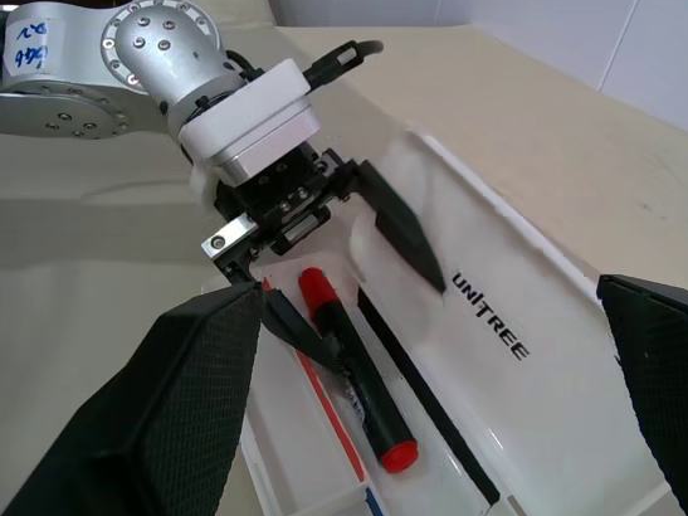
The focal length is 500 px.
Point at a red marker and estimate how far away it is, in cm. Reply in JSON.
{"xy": [393, 442], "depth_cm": 22.0}
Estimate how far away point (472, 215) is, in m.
0.247
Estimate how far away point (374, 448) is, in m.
0.224
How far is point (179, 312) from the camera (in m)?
0.076
